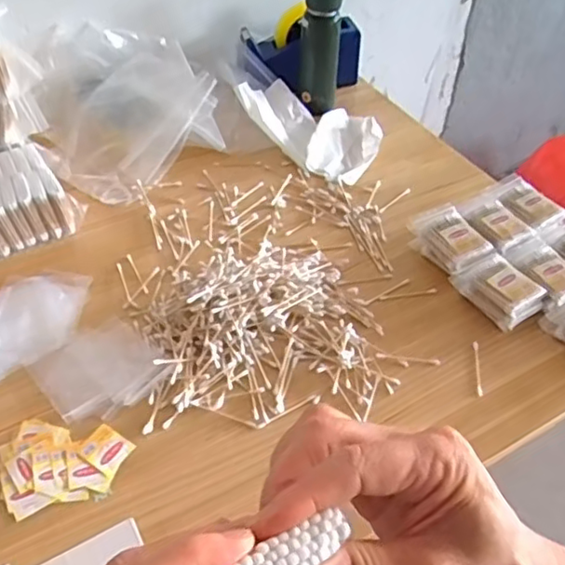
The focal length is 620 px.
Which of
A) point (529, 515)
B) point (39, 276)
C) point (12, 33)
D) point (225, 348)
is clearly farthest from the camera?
point (529, 515)

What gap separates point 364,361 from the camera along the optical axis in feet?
2.320

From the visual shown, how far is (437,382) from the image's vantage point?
27.61 inches

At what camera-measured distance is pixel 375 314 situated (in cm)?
75.7

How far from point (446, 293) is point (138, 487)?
16.90 inches

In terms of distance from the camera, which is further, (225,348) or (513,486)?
(513,486)

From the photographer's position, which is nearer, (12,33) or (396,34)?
(12,33)

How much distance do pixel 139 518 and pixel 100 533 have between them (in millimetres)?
39

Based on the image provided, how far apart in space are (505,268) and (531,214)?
104mm

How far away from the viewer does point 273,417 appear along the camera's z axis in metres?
0.661

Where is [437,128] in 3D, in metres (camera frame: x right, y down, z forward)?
(0.366, -0.362, 1.465)

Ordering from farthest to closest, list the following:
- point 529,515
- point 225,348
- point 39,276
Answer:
point 529,515, point 39,276, point 225,348

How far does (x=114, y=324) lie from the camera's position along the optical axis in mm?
743

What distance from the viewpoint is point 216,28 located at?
3.427ft

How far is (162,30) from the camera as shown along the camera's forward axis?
3.283 feet

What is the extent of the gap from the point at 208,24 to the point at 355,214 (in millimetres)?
431

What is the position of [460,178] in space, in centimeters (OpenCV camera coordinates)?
(26.4, -15.5, 92.5)

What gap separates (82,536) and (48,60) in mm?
698

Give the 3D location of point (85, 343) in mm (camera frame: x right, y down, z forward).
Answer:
(-229, 71, 725)

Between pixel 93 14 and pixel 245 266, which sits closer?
pixel 245 266

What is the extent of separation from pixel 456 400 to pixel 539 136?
1.175 m

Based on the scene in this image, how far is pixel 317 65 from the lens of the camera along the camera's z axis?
3.232 feet

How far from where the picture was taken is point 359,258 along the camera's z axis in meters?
0.823
